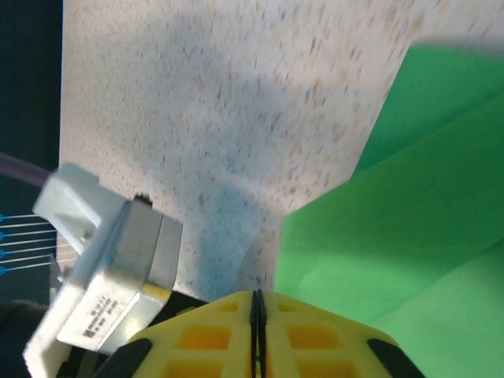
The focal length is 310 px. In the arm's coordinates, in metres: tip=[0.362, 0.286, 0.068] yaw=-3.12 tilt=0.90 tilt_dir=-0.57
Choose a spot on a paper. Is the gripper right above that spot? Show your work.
Paper: pixel (394, 237)
Going straight down, the gripper lands at: (337, 277)
Gap right in the picture: about 0.020 m
Gap up in the picture: about 0.018 m
Picture right, in the arm's axes = (cos(yaw), sin(yaw)) = (cos(-3.12), sin(-3.12)) = (-1.000, -0.022)
Picture up, in the arm's axes = (-sin(yaw), cos(yaw)) = (0.022, -1.000)
Move = gap right * picture right + gap up * picture up = 0.020 * (-1.000, -0.022) + 0.018 * (0.022, -1.000) = (-0.020, -0.018) m
Goal = tip + move = (0.362, 0.286) + (-0.020, -0.018) = (0.342, 0.268) m
Length of the move = sqrt((-0.020)^2 + (-0.018)^2) = 0.027 m
Lined up (within 0.02 m)? 0.027 >= 0.02, so no
